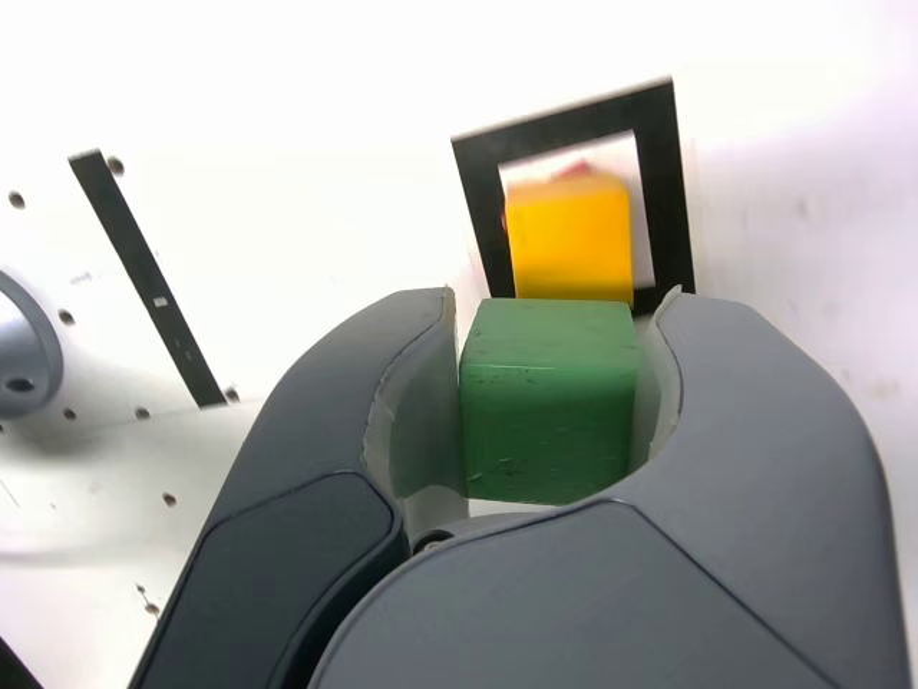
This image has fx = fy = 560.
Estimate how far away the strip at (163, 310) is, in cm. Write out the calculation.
Real size ≈ 14.9 cm
Edges: (82, 154), (213, 404)
Size in pixels = √((213 − 82)² + (404 − 154)²) = 282 px
Distance from the camera = focal length × real size ÷ size in pixels = 560 × 14.9 ÷ 282 = 29.6 cm
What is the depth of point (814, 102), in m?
0.232
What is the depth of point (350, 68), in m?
0.248
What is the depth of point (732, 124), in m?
0.239
